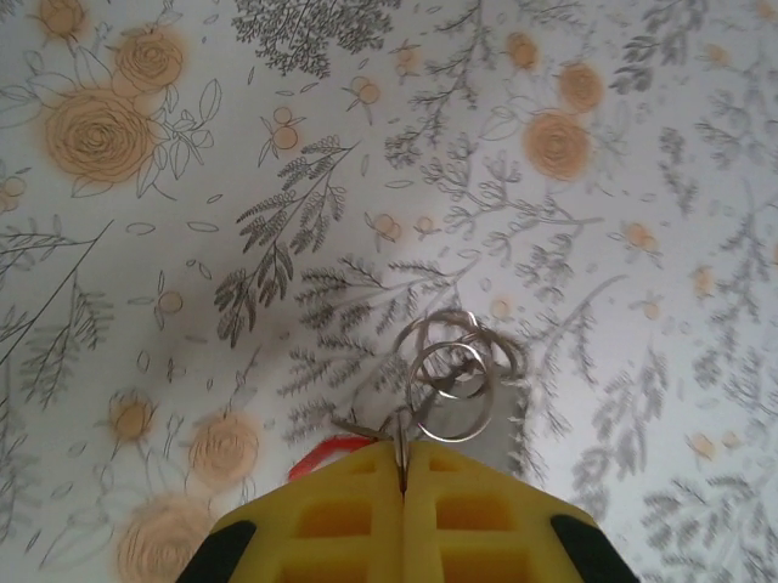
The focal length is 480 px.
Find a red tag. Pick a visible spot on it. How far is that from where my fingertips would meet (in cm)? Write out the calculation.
Where the fingertips would meet: pixel (402, 465), depth ~ 9.4 cm
Red tag: pixel (336, 443), depth ~ 20.5 cm
Ahead = object depth - fingertip depth = 20.5 - 9.4 = 11.1 cm
Right of the fingertips ~ -2.6 cm
Down from the fingertips ~ 3.1 cm
Straight-line distance = sqrt(ahead**2 + right**2 + down**2) = sqrt(11.1**2 + (-2.6)**2 + 3.1**2) = 11.8 cm
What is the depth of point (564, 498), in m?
0.226
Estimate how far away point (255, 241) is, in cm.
20.9
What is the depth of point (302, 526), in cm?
6.9
